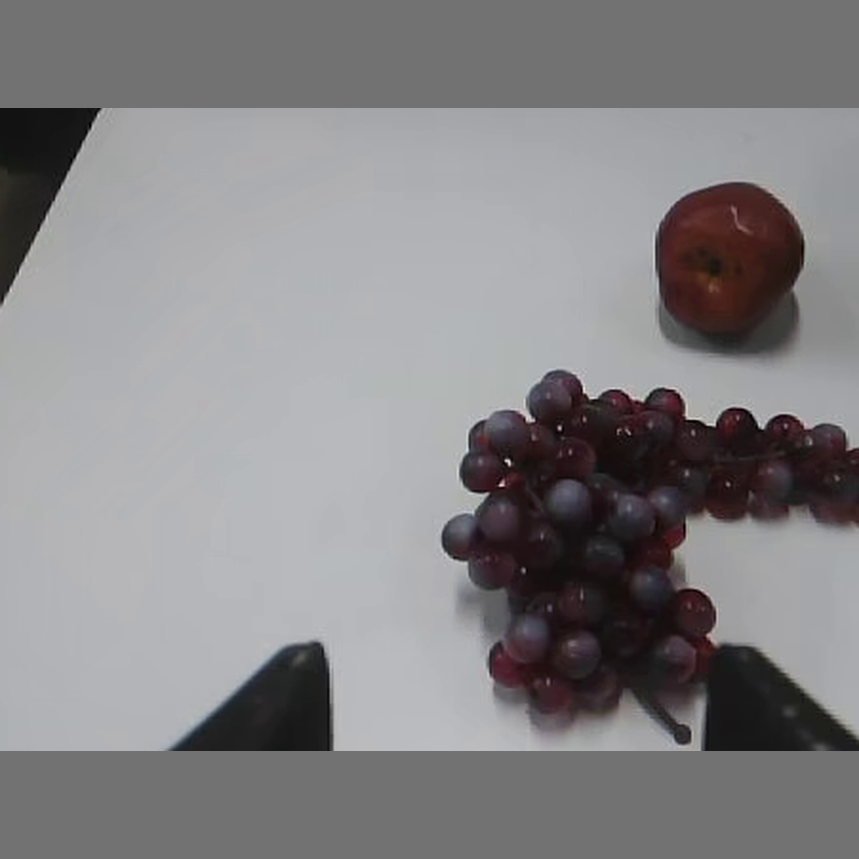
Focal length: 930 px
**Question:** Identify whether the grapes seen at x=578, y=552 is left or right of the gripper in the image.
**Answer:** Right

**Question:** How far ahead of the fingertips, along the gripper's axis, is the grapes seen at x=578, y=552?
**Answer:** 0.209 m

